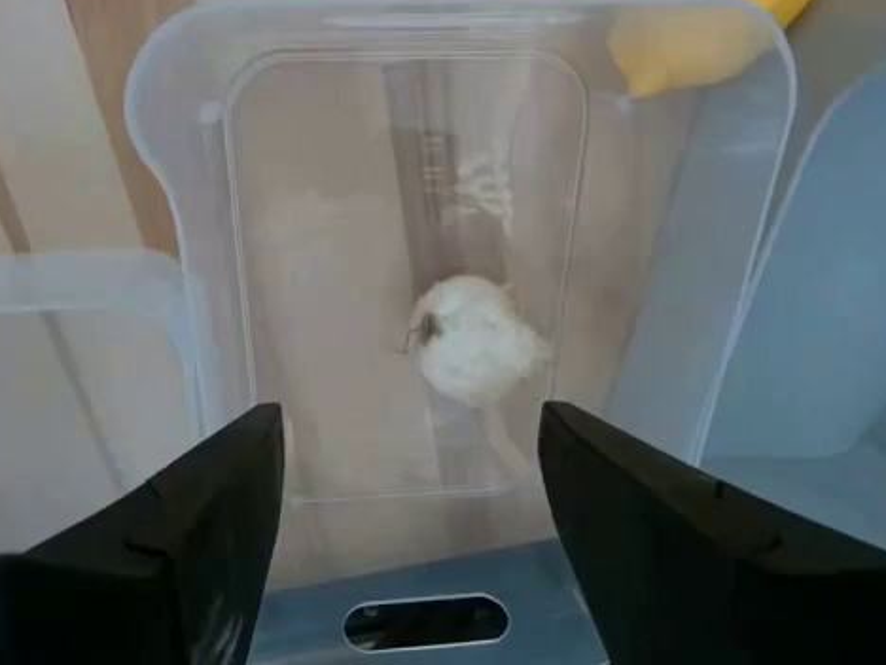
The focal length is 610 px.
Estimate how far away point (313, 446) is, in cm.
25.2
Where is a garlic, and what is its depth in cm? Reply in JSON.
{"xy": [481, 349], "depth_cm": 19.3}
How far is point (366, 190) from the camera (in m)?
0.209
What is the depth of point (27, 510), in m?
0.254
